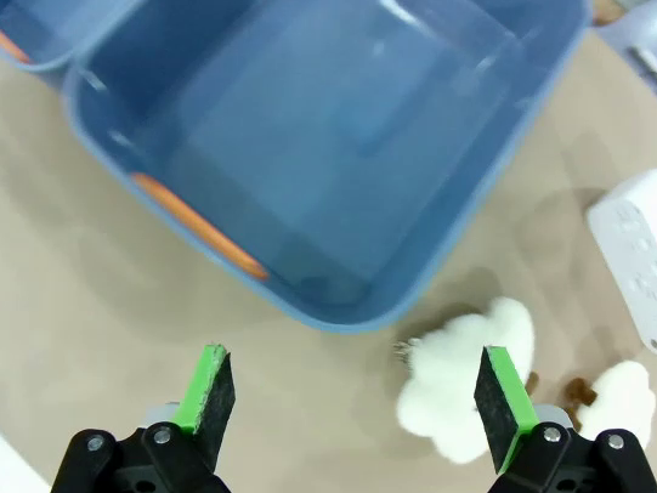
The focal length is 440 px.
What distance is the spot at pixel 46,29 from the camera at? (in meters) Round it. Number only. 0.29
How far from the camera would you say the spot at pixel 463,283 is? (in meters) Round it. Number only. 0.29
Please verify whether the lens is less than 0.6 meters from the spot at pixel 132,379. yes
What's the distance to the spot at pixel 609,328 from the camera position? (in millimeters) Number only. 295
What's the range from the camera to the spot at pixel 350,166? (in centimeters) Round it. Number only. 29
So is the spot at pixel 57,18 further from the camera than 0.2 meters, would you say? yes
